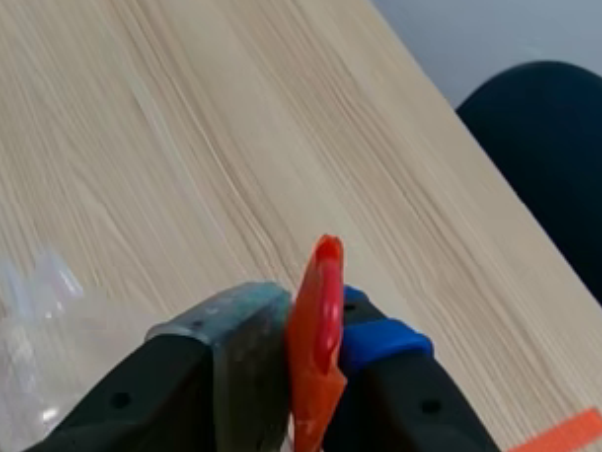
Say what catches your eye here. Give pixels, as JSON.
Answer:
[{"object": "orange clip", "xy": [314, 342]}]

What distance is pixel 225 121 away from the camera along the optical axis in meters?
0.587

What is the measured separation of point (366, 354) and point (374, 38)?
62.0cm

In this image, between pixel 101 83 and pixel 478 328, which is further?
pixel 101 83

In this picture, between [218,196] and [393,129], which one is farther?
[393,129]

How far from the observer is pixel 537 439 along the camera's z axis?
481 mm

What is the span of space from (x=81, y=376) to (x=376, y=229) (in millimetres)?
229

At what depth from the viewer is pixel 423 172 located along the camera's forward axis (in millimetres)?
606

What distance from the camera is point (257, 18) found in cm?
66.9

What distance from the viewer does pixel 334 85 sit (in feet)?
2.107

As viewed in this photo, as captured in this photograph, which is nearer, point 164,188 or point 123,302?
point 123,302

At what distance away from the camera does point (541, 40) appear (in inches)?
35.86

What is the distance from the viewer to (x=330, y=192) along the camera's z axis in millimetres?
569

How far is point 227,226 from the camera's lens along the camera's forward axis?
0.528 meters

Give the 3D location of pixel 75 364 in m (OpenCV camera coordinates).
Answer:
(-0.126, 0.078, 0.441)

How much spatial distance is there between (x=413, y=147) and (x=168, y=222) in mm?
213

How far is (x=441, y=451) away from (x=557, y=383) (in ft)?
1.545

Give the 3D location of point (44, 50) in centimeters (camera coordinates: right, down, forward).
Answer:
(-18.3, -12.5, 58.5)
